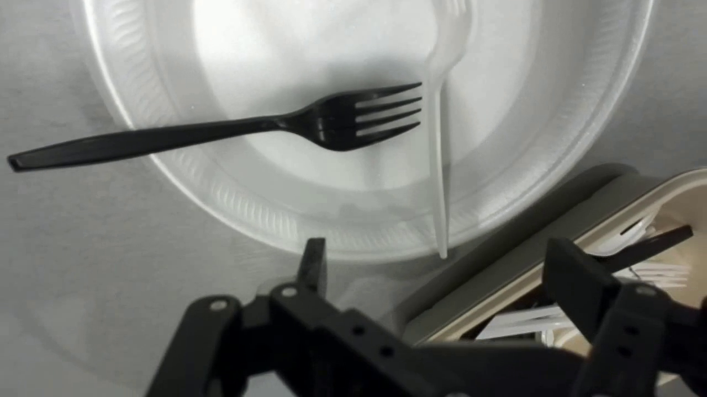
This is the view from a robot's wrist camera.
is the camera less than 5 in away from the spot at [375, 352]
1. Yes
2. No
1
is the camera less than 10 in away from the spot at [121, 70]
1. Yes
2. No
1
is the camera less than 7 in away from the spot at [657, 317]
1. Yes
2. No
1
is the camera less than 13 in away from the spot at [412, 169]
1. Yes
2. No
1
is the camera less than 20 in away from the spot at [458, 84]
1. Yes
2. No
1
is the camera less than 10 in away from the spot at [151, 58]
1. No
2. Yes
2
